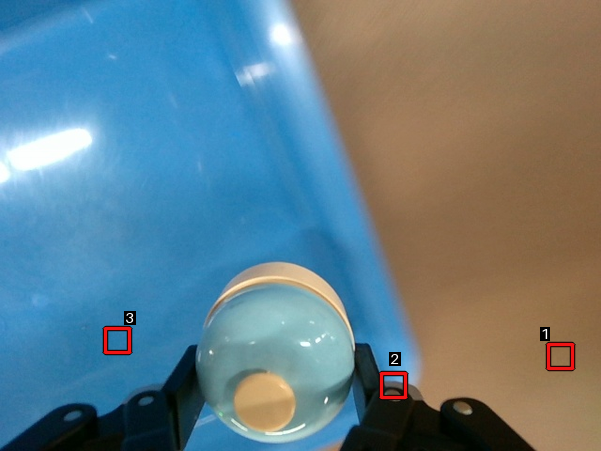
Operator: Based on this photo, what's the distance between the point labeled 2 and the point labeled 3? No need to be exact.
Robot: Around 15 cm, point to point.
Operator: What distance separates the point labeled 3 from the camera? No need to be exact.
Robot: Somewhere near 19 cm.
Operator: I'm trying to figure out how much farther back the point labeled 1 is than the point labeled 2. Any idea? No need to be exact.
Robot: 12 cm behind.
